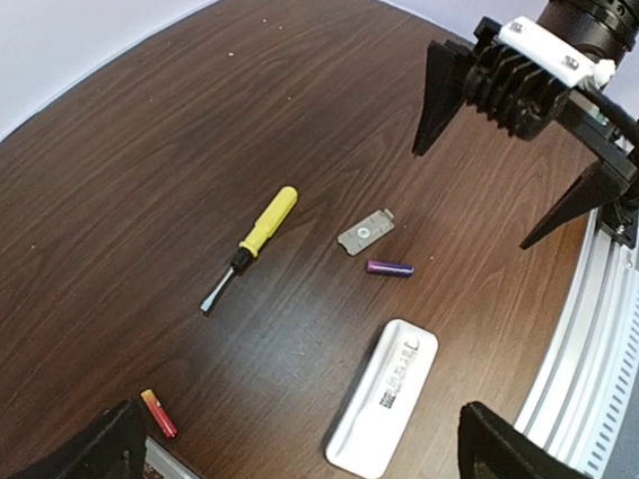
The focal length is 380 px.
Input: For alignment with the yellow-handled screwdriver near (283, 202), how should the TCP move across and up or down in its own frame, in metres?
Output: Go 0.018 m left and 0.039 m down.
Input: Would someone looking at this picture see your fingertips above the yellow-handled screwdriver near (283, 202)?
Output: No.
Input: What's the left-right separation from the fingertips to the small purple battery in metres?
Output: 0.066 m right, more or less.
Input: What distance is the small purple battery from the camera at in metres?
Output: I'd estimate 0.342 m.
